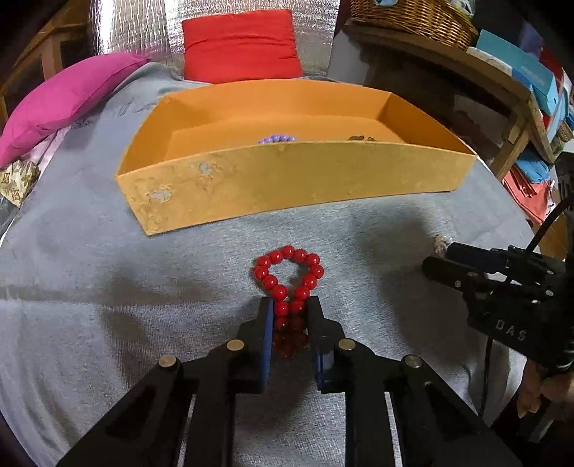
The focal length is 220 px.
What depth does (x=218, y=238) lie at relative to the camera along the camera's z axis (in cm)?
15.9

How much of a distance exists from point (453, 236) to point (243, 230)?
20.2cm

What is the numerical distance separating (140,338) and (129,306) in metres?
0.03

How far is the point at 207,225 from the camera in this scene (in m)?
0.17

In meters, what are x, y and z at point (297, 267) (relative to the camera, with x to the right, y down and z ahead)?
(0.008, 0.014, 0.148)

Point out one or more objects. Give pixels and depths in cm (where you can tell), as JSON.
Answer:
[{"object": "purple bead bracelet", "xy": [277, 139]}, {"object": "orange box", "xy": [287, 179], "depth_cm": 15.1}, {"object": "grey cloth", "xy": [107, 272], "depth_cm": 13.3}, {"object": "magenta pillow", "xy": [64, 104]}, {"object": "red bead bracelet", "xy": [287, 276]}, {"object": "wicker basket", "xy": [416, 18]}]

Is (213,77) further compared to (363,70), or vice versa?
(363,70)

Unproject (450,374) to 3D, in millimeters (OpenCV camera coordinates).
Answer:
(115, 90, 102)

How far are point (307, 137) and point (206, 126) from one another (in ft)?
0.47

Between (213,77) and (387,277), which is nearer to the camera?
(387,277)

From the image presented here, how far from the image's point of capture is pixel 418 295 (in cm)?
13.9

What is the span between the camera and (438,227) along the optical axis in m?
0.18

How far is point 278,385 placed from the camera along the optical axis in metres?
0.10

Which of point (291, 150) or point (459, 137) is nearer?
point (291, 150)

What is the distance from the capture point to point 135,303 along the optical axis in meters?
0.12

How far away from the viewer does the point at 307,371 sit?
11.0cm

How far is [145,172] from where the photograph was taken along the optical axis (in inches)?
4.31

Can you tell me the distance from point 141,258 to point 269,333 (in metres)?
0.12
